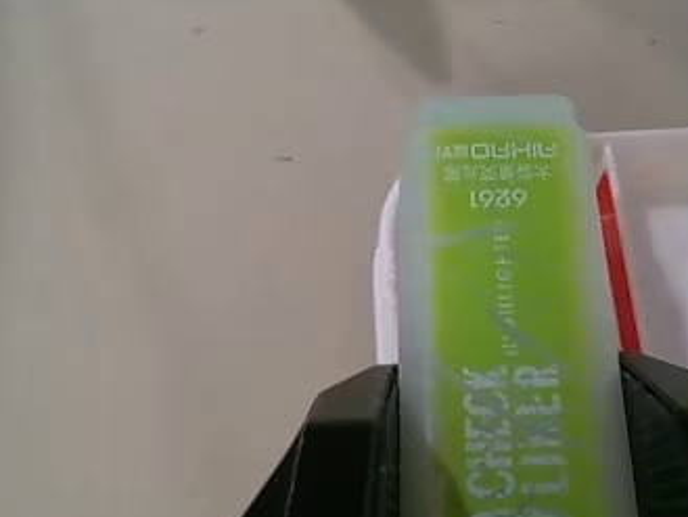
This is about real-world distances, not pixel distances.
dist the spot at pixel (239, 273) to the spot at pixel (185, 432)? Roughly is fine.

~29 millimeters

How far does the spot at pixel (185, 432) lie from the point of view of this shot? Roughly is fine.

~139 millimeters

closer to camera: the spot at pixel (187, 59) or the spot at pixel (446, 128)?

The spot at pixel (446, 128)

Let me know the depth of the spot at pixel (477, 281). Roughly is fine.

~94 millimeters

So how far away from us is the spot at pixel (239, 273) in this picture? Roughly is fine.

~149 millimeters

What's the distance to the spot at pixel (318, 304) from the camera position? Roughly is fine.

~146 millimeters

If I'm looking through this camera, how far away is the spot at pixel (659, 187)? Roughly is fine.

~136 millimeters

